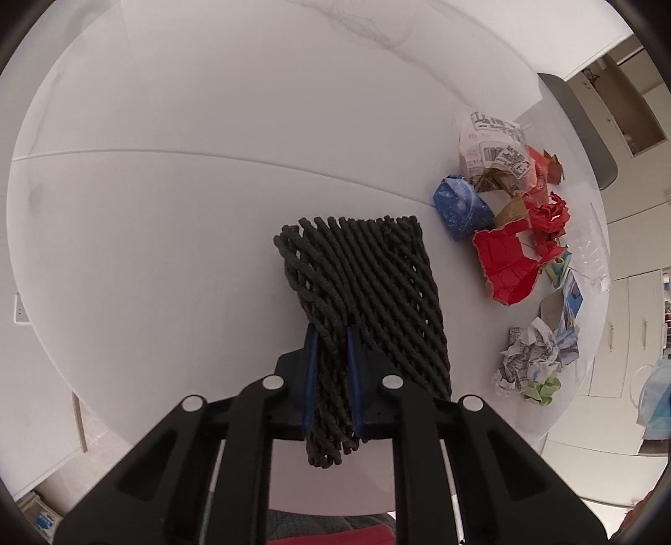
As the crow flies, the surface at (290, 310) to the surface at (405, 246) is 70 millimeters.
The surface at (218, 257) lies at roughly 128 millimeters from the camera.
The range from the camera to the surface at (437, 359) is 122 millimeters.
Taking depth into account, the surface at (416, 330) and the surface at (123, 163) are 208 millimeters apart.
Measured from the camera, the surface at (123, 163) is 117 millimeters away.
